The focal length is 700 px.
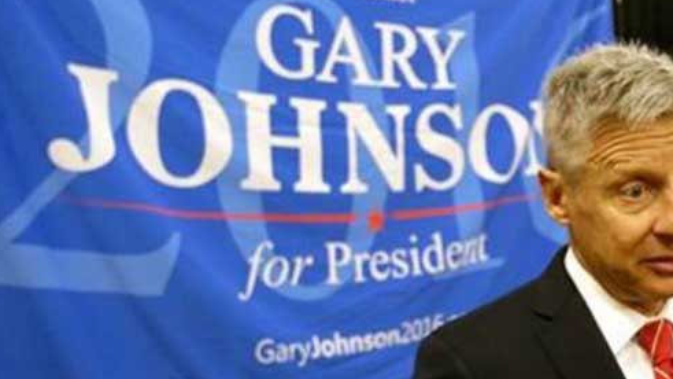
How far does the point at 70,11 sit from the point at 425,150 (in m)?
0.99

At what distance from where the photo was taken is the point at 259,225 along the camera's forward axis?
1.70 m

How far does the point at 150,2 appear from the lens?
1.57m

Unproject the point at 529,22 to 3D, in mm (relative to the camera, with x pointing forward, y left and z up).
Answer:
(2245, -630, 543)

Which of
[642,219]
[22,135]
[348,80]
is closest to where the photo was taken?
[642,219]

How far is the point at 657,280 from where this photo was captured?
84 centimetres

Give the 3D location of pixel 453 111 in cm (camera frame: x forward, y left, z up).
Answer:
(204, -34, 23)

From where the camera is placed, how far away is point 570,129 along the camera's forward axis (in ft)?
2.77

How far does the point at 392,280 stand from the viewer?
1917 mm

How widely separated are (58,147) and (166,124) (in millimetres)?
238

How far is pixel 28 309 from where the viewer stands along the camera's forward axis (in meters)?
1.40

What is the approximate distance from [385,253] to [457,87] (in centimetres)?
55

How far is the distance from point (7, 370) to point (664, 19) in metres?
2.75

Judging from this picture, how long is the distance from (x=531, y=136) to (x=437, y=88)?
1.32ft

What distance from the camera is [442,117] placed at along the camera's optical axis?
2022mm

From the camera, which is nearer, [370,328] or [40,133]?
[40,133]

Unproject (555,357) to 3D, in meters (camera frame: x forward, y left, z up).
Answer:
(0.84, -0.27, -0.20)

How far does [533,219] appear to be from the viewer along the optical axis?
221 centimetres

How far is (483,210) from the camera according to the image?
2.09 meters

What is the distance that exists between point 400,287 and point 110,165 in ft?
2.79

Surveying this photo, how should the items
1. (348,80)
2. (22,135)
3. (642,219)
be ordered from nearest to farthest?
(642,219)
(22,135)
(348,80)

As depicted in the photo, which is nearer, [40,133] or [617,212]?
[617,212]

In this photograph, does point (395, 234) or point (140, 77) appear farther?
point (395, 234)
